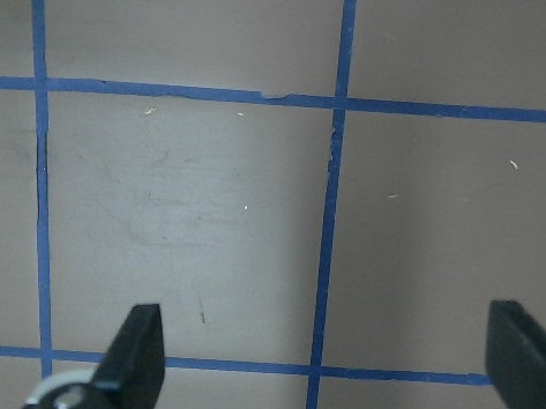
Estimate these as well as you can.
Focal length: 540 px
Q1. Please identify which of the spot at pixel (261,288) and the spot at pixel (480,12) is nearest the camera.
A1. spot at pixel (480,12)

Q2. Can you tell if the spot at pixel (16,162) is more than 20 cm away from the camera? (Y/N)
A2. Y

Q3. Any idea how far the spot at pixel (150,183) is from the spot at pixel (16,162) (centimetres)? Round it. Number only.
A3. 11

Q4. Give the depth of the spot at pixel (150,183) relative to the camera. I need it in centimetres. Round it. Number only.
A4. 45

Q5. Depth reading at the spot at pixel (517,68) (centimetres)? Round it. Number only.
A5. 42

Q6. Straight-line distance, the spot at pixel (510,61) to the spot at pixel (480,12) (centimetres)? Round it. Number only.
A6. 5

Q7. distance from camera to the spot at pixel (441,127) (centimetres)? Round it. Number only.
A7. 43

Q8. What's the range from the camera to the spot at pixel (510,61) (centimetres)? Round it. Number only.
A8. 42

